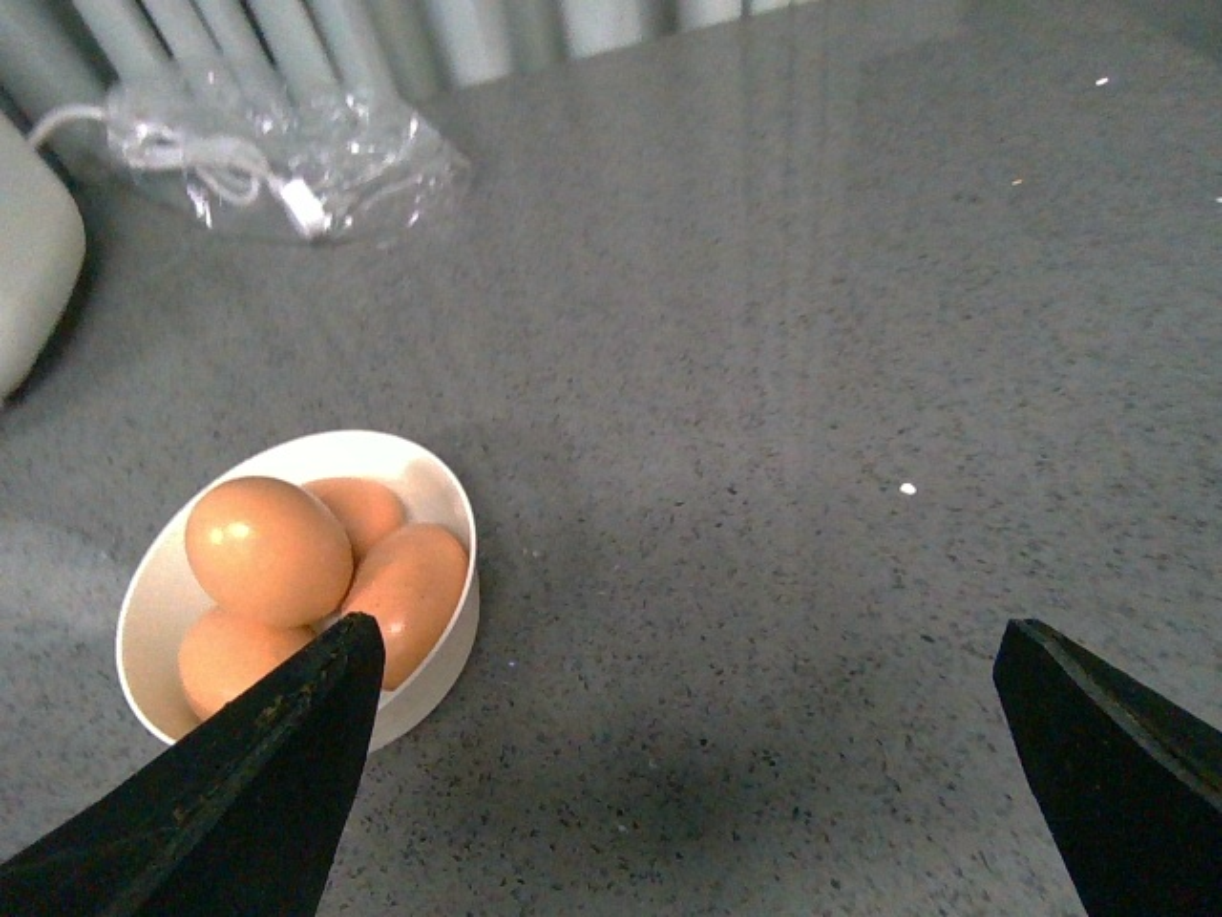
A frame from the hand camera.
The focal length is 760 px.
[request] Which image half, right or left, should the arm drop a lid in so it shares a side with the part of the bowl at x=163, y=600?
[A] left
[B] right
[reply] [A] left
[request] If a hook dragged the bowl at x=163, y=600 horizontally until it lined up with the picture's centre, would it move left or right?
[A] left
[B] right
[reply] [B] right
